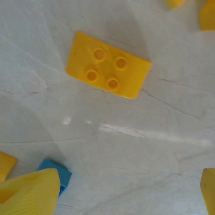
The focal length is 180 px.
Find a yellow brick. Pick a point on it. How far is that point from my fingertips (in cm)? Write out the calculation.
Where the fingertips would meet: at (130, 178), depth: about 9.3 cm
Yellow brick: at (107, 71), depth: about 12.9 cm
Forward = object depth - fingertip depth = 12.9 - 9.3 = 3.6 cm
Right of the fingertips: about -1.6 cm
Down from the fingertips: about -6.3 cm
Distance = sqrt(forward^2 + right^2 + down^2) = sqrt(3.6^2 + (-1.6)^2 + (-6.3)^2) = 7.4 cm
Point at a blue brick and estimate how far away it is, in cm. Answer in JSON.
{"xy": [64, 175], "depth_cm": 17.3}
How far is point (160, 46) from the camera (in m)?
0.143
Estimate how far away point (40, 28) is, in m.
0.136
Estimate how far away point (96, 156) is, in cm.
18.1
